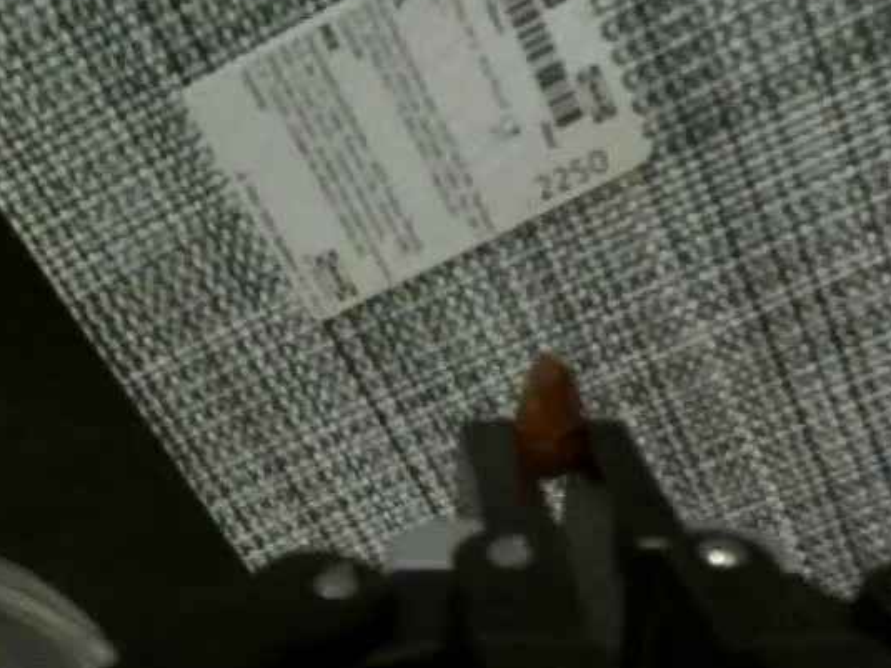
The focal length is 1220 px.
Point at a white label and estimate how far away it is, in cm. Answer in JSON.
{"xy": [427, 117], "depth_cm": 19.3}
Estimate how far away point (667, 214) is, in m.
0.20
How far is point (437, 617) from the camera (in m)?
0.13
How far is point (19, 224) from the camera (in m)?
0.20
